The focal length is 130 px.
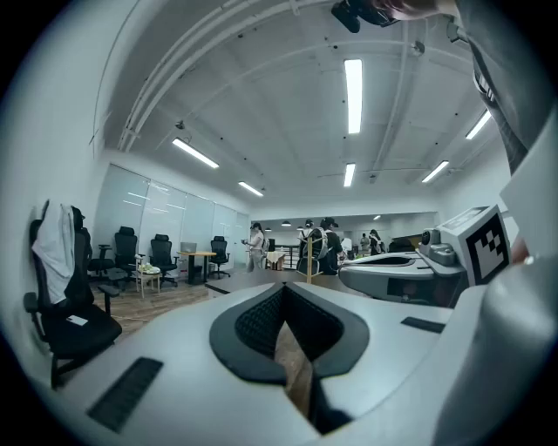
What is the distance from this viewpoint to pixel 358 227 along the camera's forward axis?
5297mm

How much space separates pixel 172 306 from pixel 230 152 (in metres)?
3.937

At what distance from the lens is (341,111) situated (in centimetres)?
211.6

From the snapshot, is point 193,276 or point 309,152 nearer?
point 193,276

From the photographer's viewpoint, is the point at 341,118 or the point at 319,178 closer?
the point at 341,118

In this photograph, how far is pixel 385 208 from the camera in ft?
13.649

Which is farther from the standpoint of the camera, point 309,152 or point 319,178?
point 319,178

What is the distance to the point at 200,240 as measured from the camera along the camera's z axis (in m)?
3.598

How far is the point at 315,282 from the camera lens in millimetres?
963

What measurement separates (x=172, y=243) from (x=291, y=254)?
159.64 inches

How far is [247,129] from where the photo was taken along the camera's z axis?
9.252ft

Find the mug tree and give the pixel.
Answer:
(308, 261)

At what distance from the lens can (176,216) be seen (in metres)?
2.978

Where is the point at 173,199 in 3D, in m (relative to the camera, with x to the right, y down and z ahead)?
(-2.824, -0.512, 2.889)

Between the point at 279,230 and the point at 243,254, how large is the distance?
6.589ft

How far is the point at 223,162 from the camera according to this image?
3.908m

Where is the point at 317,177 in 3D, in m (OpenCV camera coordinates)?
(1.446, -1.625, 4.835)

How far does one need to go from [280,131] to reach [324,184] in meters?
3.000
